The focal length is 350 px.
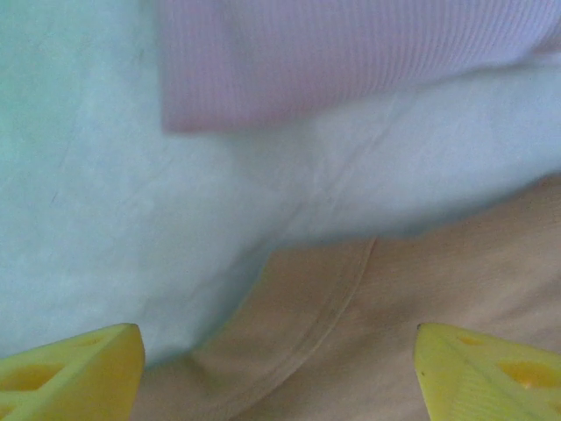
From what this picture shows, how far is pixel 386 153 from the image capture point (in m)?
0.11

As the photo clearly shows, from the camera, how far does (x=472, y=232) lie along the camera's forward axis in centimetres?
10.7

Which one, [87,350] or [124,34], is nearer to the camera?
[87,350]

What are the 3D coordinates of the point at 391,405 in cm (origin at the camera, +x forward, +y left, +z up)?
(12.0, -4.1, -6.8)

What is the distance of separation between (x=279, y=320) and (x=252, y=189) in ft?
0.14

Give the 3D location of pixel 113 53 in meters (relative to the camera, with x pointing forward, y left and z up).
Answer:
(0.098, 0.047, 0.045)

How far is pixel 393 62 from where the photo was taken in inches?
2.96

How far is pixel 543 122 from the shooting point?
106 millimetres

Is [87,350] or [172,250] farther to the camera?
[172,250]

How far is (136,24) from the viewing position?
0.10 metres

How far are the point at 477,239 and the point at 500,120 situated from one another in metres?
0.04

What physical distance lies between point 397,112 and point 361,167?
0.02m

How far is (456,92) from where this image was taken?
0.339 ft

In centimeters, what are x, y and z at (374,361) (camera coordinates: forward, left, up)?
(11.1, -3.2, -4.9)

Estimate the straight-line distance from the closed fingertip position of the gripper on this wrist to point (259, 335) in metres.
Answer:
0.02

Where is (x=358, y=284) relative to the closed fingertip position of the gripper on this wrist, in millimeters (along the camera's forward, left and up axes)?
(13, -25, 13)

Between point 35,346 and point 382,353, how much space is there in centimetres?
11.8

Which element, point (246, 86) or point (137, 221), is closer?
point (246, 86)

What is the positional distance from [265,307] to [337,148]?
5.5cm

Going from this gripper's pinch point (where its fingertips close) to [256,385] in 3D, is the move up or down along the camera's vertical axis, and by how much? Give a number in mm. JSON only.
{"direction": "down", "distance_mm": 21}

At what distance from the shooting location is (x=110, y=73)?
9.9 centimetres

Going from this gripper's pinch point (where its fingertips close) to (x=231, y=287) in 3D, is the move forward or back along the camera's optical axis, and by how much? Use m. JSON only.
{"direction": "forward", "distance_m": 0.022}

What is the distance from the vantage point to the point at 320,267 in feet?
0.35

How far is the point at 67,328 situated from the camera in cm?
11.7

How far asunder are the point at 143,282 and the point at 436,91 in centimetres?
11.1
